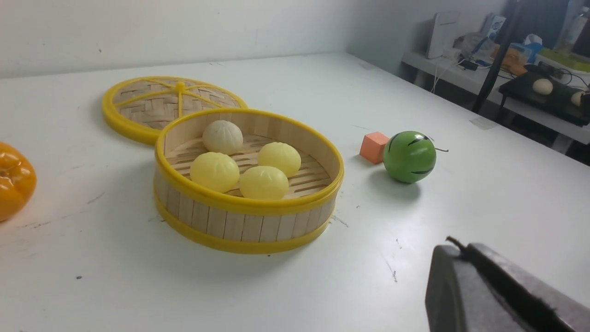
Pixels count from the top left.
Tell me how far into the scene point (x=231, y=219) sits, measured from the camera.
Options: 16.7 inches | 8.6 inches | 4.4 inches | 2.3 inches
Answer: 16.7 inches
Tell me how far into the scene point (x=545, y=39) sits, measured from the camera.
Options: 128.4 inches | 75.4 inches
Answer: 75.4 inches
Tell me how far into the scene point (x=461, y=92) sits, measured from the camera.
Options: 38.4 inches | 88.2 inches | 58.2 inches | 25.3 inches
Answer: 58.2 inches
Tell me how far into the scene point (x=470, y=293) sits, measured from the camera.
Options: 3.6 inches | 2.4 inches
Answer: 3.6 inches
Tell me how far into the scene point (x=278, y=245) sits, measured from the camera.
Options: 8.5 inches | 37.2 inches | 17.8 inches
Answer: 17.8 inches
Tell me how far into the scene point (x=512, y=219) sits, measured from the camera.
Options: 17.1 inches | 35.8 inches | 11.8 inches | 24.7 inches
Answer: 24.7 inches
